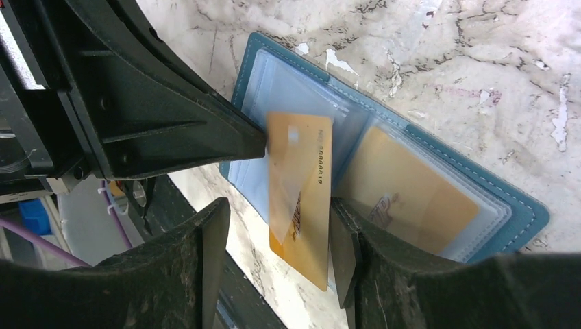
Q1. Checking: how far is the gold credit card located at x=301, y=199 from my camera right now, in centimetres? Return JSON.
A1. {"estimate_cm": 15.1}

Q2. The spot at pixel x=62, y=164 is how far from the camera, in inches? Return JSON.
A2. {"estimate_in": 5.3}

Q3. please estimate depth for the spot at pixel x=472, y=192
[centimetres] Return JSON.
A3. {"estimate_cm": 10.9}

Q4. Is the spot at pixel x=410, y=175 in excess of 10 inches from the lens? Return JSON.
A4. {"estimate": false}

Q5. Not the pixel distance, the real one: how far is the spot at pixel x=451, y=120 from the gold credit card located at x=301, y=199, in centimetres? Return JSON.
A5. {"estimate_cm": 7.6}

